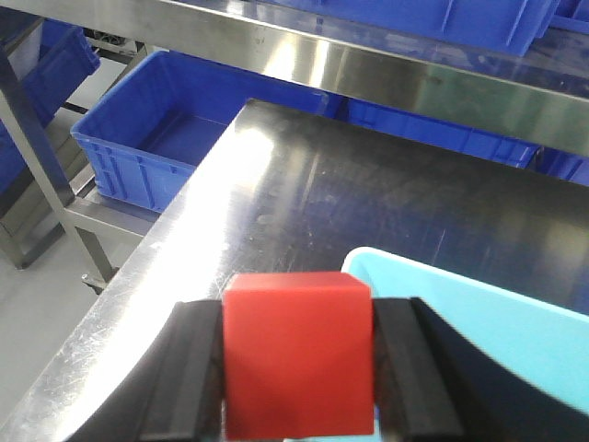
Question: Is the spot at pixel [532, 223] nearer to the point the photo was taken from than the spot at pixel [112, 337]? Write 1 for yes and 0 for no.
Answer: 0

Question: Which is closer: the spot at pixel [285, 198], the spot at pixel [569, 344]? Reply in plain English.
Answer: The spot at pixel [569, 344] is closer.

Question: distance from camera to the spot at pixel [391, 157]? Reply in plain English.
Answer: Roughly 49.2 cm from the viewpoint.

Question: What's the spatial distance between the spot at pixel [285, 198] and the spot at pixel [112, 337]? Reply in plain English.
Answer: Close to 19.7 cm.

